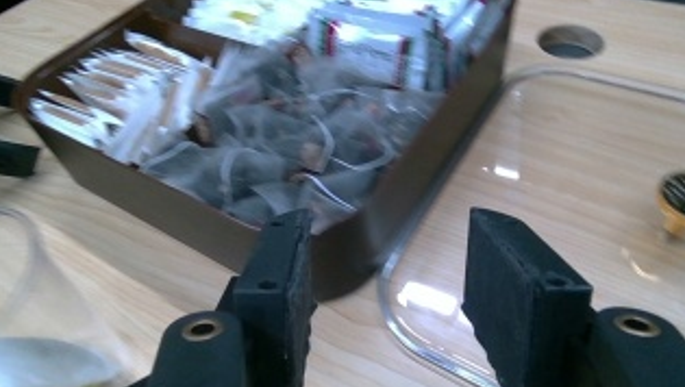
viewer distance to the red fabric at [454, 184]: Can't see any red fabric.
